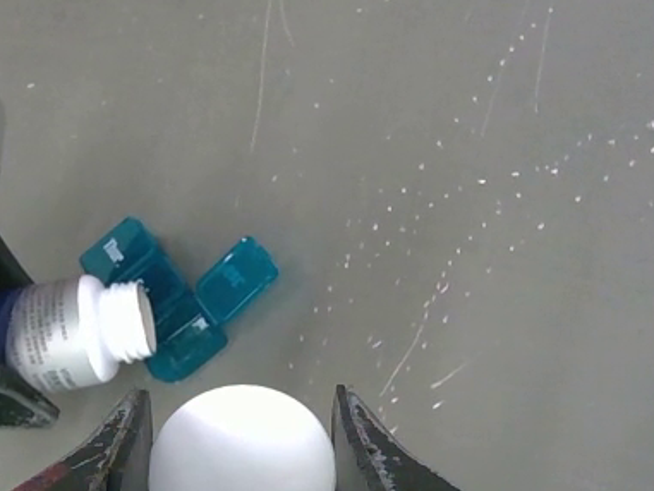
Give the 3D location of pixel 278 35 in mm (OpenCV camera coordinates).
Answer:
(-29, -123, 410)

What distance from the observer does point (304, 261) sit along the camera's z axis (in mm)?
346

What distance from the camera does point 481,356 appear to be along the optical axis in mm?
308

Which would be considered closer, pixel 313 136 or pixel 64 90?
pixel 313 136

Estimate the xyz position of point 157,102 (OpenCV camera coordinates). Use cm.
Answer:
(-10.4, -8.7, 41.2)

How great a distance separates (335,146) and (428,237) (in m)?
0.074

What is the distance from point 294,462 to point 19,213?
1.101 ft

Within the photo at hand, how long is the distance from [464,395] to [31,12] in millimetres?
392

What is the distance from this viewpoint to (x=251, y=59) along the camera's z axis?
40.8 cm

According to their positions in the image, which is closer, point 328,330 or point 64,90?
point 328,330

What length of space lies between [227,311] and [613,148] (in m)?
0.198

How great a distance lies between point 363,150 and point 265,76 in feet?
0.266

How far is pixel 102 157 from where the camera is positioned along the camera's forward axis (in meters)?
0.405

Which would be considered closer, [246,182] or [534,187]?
[534,187]

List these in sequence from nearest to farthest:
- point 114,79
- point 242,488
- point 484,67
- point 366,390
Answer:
point 242,488 → point 366,390 → point 484,67 → point 114,79

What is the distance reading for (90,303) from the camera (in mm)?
286

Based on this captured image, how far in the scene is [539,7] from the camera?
14.76 inches

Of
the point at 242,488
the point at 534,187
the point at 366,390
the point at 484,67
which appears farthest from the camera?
the point at 484,67

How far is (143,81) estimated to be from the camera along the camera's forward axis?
1.381ft

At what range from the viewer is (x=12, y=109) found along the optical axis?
440 millimetres

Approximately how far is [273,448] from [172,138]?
29.7 cm

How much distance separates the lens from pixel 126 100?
0.419 m

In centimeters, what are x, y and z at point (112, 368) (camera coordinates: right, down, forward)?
(-9.6, 5.5, 29.0)
